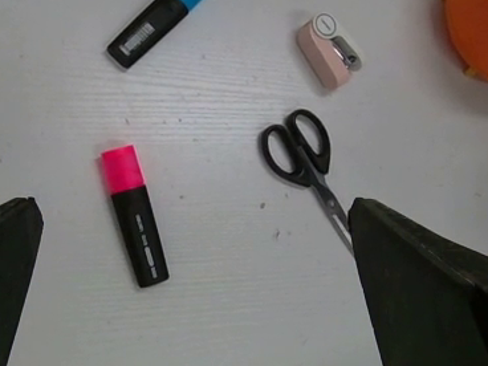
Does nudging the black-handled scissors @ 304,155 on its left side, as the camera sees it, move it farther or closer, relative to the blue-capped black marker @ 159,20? farther
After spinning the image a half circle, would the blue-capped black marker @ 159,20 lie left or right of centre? right
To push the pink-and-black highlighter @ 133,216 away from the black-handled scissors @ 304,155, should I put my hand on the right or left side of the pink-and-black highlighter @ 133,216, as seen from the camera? right
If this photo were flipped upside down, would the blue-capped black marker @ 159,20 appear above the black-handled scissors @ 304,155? no
